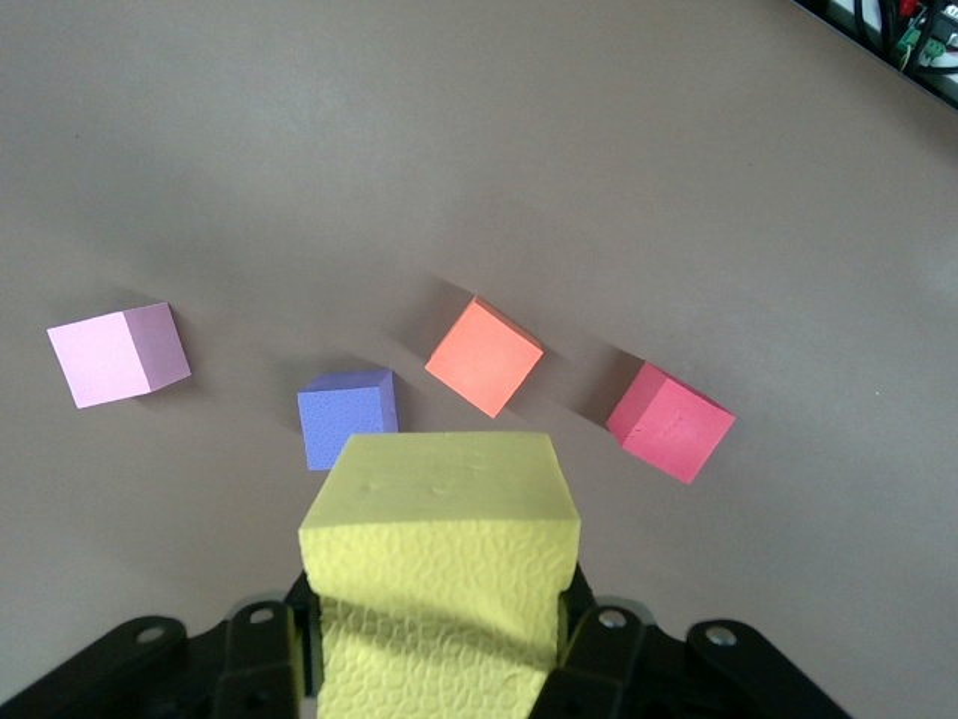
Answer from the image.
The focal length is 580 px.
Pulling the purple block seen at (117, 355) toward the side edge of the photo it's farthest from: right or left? right
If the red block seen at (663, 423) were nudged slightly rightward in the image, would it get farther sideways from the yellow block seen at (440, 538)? yes
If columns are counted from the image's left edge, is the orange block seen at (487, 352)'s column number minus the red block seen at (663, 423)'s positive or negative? negative
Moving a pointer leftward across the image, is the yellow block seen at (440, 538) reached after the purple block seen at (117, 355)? no
